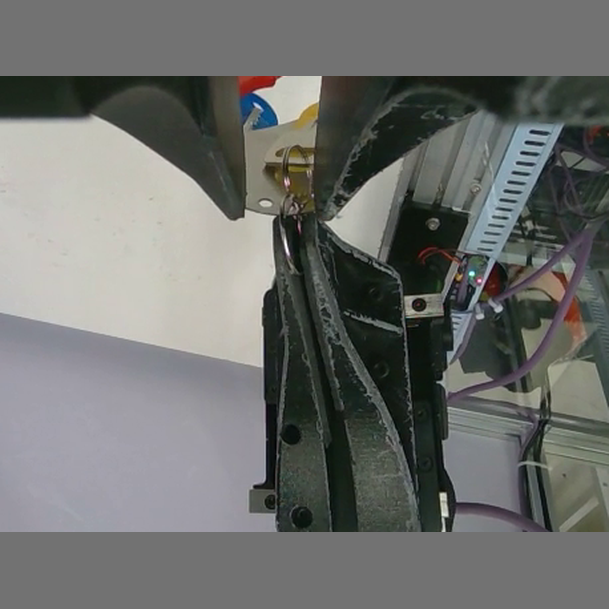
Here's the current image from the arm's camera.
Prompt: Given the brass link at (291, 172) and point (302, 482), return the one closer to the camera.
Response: the brass link at (291, 172)

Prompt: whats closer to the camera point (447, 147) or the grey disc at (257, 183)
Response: the grey disc at (257, 183)

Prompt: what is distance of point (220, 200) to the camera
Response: 12.3cm

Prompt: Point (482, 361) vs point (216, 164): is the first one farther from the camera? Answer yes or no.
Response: yes

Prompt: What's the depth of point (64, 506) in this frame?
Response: 69.2cm

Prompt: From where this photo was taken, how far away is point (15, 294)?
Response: 77.3cm

